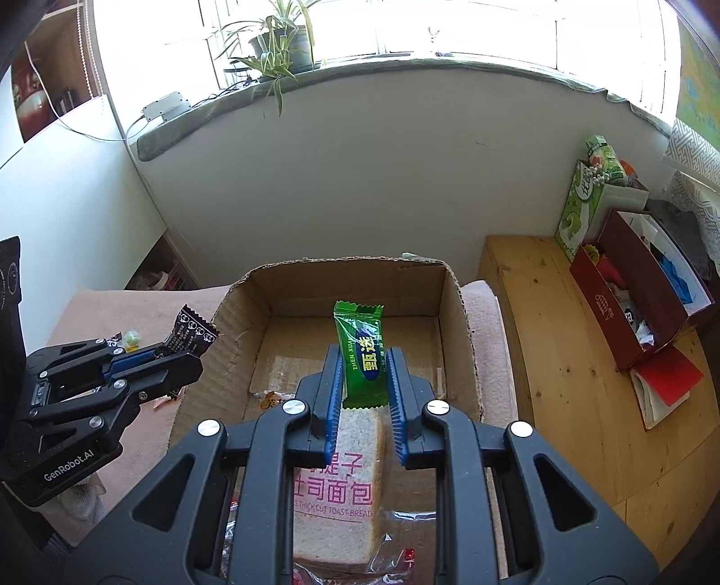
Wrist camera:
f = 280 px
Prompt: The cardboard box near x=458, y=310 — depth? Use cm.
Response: 16.9cm.

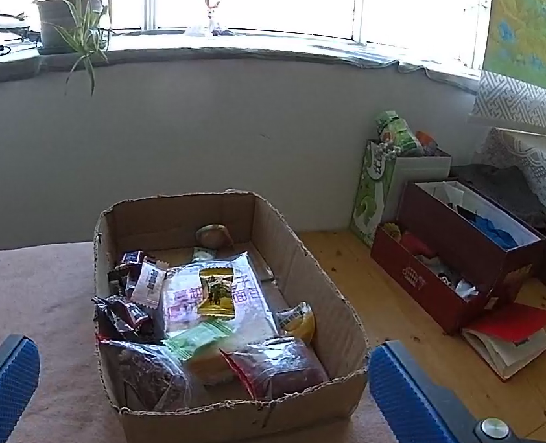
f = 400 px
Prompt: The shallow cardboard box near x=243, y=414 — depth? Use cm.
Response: 20.5cm.

